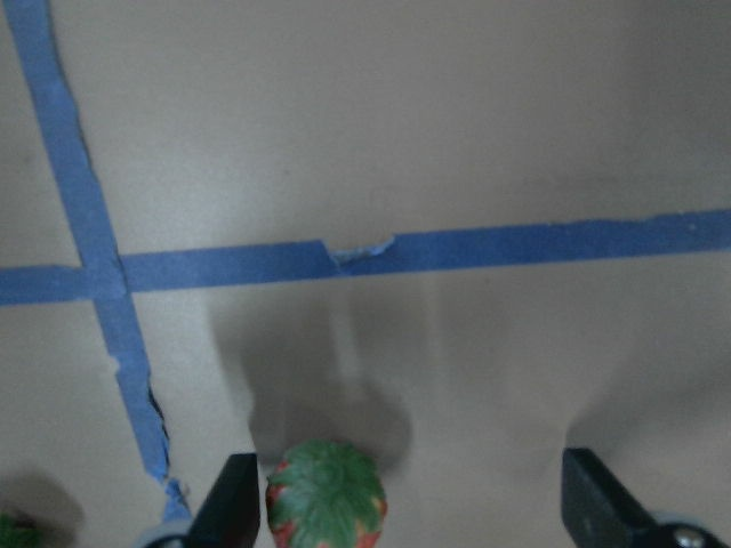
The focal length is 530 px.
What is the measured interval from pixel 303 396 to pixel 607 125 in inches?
3.80

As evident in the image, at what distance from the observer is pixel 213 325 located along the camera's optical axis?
0.432 feet

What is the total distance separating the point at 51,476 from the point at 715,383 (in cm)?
18.3

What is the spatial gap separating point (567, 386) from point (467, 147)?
0.219 feet

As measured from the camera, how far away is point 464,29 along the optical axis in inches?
4.13

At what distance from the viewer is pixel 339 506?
0.122 metres

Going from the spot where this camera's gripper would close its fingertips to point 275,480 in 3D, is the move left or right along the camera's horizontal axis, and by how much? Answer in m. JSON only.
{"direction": "left", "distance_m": 0.034}

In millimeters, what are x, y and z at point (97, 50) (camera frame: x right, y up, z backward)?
(-55, 46, -108)

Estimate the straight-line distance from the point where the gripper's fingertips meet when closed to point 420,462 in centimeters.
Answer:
1.5

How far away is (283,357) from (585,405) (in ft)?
0.259

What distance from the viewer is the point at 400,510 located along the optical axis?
15.3cm

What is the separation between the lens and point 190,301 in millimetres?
129

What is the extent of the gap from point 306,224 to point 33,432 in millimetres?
99

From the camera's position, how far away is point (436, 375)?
0.445 feet

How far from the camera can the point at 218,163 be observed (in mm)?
116

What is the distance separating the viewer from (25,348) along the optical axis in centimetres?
13.6

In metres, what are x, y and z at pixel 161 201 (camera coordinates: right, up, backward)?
(-0.047, 0.017, -0.120)

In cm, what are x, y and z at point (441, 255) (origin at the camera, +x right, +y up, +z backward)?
(1.7, 0.5, -12.3)

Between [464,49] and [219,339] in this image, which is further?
[219,339]

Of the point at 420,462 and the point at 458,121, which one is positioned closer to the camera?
the point at 458,121

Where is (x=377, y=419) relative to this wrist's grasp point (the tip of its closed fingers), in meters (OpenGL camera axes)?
(-0.009, 0.019, 0.019)

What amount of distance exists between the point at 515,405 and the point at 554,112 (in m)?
0.073

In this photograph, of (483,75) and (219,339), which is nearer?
(483,75)

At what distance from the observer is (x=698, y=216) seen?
118 millimetres
